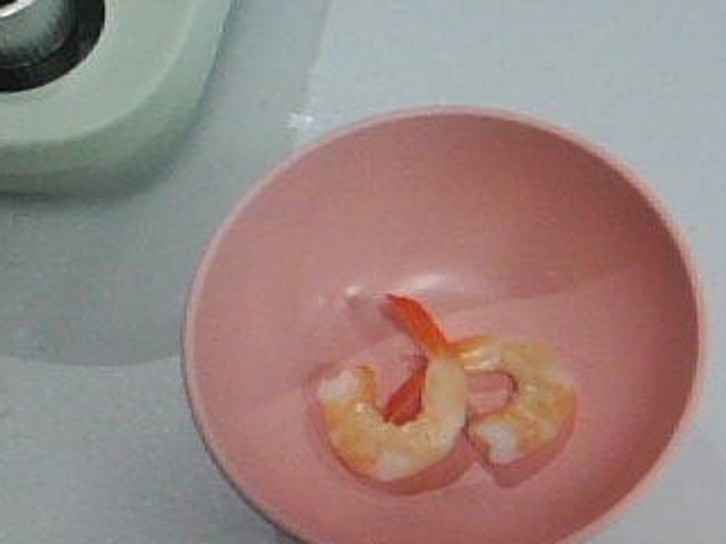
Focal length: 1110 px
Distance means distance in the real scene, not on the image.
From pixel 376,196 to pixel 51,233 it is 12.0 centimeters.
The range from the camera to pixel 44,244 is 38.2 centimeters.
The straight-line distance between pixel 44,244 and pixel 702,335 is 21.9 centimeters.
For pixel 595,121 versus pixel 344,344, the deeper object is pixel 595,121.
